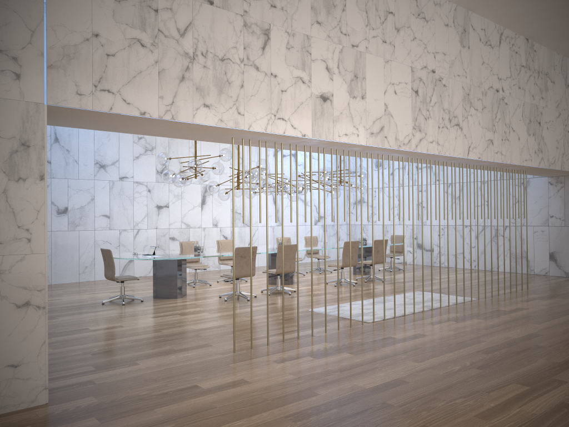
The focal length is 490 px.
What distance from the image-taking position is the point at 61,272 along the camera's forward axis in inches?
461

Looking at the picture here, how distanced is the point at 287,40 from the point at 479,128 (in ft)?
14.2

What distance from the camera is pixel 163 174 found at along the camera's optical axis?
961cm

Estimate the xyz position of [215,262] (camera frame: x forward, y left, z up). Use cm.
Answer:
(1439, 202, -142)

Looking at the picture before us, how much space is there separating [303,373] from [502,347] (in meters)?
2.51

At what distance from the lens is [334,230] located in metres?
17.5

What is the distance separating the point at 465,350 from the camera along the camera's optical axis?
561 cm

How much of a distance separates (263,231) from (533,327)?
9.73 meters

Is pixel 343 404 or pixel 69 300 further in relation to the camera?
pixel 69 300

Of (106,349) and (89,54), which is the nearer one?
(89,54)

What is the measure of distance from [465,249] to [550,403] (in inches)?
421

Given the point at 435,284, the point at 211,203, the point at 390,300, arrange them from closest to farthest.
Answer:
the point at 390,300
the point at 435,284
the point at 211,203

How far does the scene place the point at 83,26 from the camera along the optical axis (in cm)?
432

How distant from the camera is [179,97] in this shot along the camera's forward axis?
490 centimetres

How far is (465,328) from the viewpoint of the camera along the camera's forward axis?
6.69m

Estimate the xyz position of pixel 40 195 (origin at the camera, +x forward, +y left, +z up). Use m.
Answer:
(4.09, 2.02, 0.15)

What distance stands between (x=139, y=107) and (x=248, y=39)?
5.13 ft

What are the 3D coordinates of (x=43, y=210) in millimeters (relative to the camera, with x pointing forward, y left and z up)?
(4100, 2009, 25)

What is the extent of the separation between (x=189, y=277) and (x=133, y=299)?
353 centimetres

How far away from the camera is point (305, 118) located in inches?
235

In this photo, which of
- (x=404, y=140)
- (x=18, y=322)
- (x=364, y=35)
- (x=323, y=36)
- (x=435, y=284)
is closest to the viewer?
(x=18, y=322)

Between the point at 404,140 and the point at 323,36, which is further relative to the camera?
the point at 404,140

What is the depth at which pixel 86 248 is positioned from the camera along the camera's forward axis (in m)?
12.1
